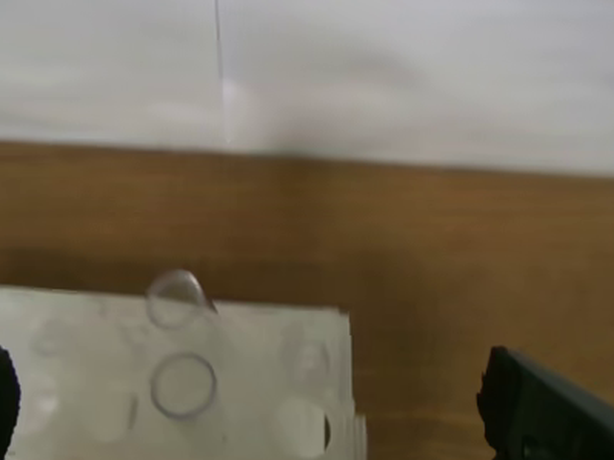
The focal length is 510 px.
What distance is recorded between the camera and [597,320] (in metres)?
0.29

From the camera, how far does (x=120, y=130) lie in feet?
1.01

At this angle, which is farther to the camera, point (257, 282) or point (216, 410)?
point (257, 282)

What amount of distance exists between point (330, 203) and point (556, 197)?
0.14m

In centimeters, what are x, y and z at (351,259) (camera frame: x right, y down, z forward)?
(2.4, 1.7, 29.5)

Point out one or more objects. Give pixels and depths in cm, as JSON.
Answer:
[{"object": "rack", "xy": [90, 388], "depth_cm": 15.7}]

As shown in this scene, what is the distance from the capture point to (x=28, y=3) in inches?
9.20

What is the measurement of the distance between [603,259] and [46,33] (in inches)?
13.19

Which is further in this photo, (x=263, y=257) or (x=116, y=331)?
(x=263, y=257)

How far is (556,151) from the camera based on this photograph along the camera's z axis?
0.32 meters

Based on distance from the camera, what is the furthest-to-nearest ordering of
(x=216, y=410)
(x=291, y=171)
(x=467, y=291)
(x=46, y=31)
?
(x=291, y=171)
(x=467, y=291)
(x=46, y=31)
(x=216, y=410)

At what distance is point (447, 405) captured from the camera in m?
0.26

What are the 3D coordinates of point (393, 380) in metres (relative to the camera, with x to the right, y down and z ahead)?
(0.042, 0.076, 0.261)

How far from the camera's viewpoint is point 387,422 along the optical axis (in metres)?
0.25

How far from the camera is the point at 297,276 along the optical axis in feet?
0.94

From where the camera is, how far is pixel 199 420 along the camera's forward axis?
0.517ft

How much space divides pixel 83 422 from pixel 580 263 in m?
0.28

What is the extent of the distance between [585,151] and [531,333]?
0.12 metres
